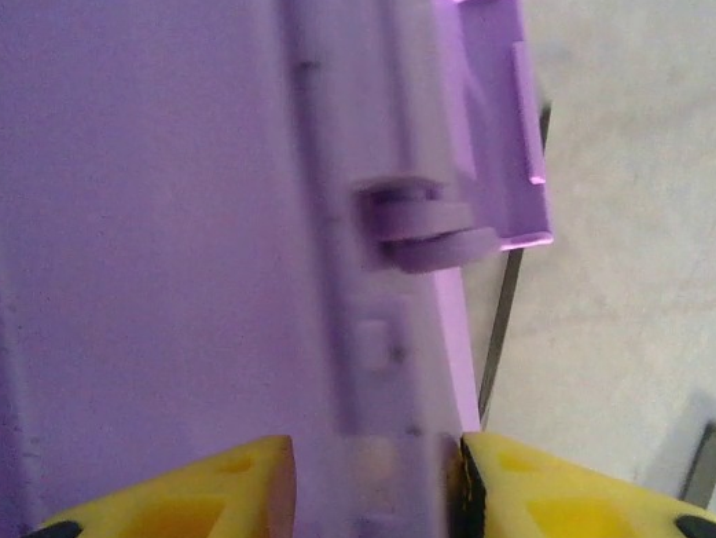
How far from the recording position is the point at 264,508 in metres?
0.07

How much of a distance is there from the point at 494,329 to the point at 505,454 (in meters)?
0.08

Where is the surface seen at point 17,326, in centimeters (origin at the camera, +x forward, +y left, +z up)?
(16.8, 10.6, -1.8)

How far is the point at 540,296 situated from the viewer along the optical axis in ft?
0.50

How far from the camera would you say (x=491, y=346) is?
15.4 centimetres

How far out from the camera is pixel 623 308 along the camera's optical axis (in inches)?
5.93

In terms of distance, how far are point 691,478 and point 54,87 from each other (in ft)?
0.72

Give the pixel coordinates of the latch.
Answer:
[494,176]

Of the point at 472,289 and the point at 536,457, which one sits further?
the point at 472,289

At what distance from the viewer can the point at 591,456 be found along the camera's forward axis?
15.3 cm

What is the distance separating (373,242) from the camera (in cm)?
7.8

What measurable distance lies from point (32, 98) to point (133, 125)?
0.03 m

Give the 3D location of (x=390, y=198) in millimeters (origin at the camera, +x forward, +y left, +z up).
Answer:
(78, -5, 10)

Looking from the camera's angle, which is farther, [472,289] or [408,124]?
[472,289]

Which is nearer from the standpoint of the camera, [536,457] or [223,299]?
[536,457]

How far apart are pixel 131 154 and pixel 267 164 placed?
4.2cm

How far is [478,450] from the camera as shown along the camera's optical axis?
0.08 m

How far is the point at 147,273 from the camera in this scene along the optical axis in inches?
6.48
